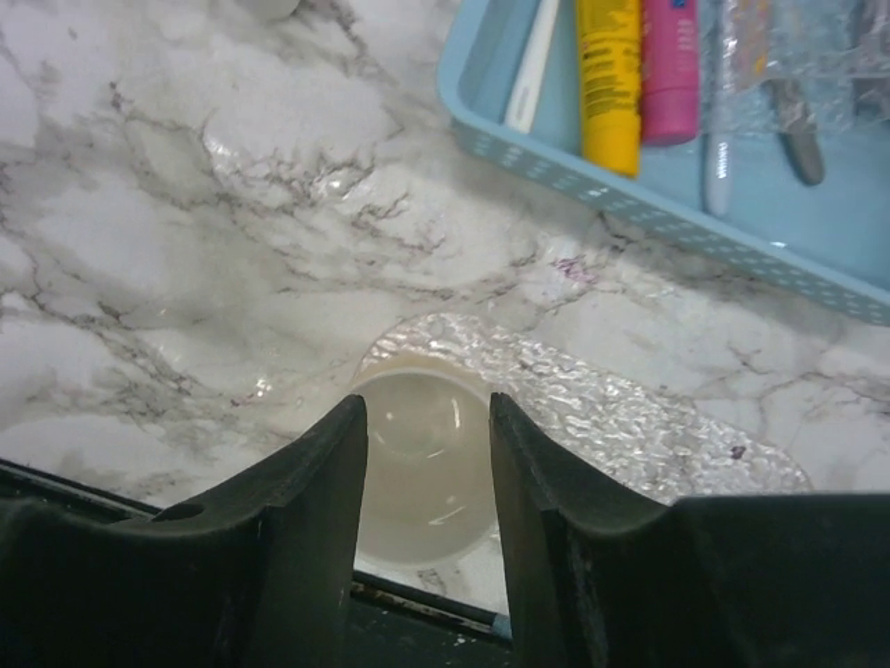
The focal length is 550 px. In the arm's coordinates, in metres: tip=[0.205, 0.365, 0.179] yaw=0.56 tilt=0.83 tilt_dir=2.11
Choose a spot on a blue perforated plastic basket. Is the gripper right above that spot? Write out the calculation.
Blue perforated plastic basket: at (816, 242)
Going straight down, the gripper lands at: (435, 361)
Offset right in the image ≈ 0.221 m
Offset up in the image ≈ 0.064 m
Image right, in the arm's axes = (cos(yaw), sin(yaw)) = (cos(0.56), sin(0.56)) = (0.847, 0.531)
Image up, in the arm's axes = (-sin(yaw), cos(yaw)) = (-0.531, 0.847)
Move = offset right * image right + offset up * image up = 0.221 * (0.847, 0.531) + 0.064 * (-0.531, 0.847) = (0.153, 0.172) m
Target = tip + move = (0.205, 0.365) + (0.153, 0.172) = (0.358, 0.537) m
Length of the move = sqrt(0.153^2 + 0.172^2) = 0.230 m
Lined up (within 0.02 m)? 0.230 >= 0.02, so no
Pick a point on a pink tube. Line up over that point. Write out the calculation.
Pink tube: at (669, 105)
Going straight down, the gripper lands at: (435, 361)
Offset right in the image ≈ 0.122 m
Offset up in the image ≈ 0.131 m
Image right, in the arm's axes = (cos(yaw), sin(yaw)) = (cos(0.56), sin(0.56)) = (0.847, 0.531)
Image up, in the arm's axes = (-sin(yaw), cos(yaw)) = (-0.531, 0.847)
Move = offset right * image right + offset up * image up = 0.122 * (0.847, 0.531) + 0.131 * (-0.531, 0.847) = (0.034, 0.176) m
Target = tip + move = (0.205, 0.365) + (0.034, 0.176) = (0.239, 0.541) m
Length of the move = sqrt(0.034^2 + 0.176^2) = 0.179 m
Lined up already (within 0.02 m)? 0.179 >= 0.02, so no
